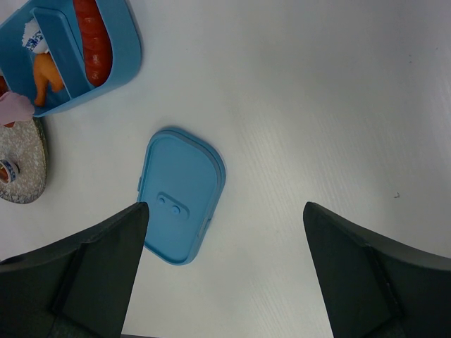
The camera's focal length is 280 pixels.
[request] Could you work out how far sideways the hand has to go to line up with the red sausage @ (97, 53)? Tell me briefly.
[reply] Roughly 0.130 m left for the red sausage @ (97, 53).
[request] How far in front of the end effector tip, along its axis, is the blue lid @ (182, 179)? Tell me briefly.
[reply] 0.114 m ahead.
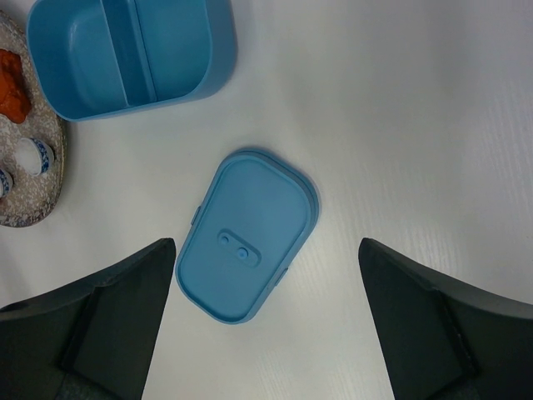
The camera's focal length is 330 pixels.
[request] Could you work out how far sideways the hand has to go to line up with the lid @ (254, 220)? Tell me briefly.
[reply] Roughly 0.012 m left for the lid @ (254, 220).
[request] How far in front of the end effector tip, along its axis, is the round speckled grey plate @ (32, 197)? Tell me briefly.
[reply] 0.188 m ahead.
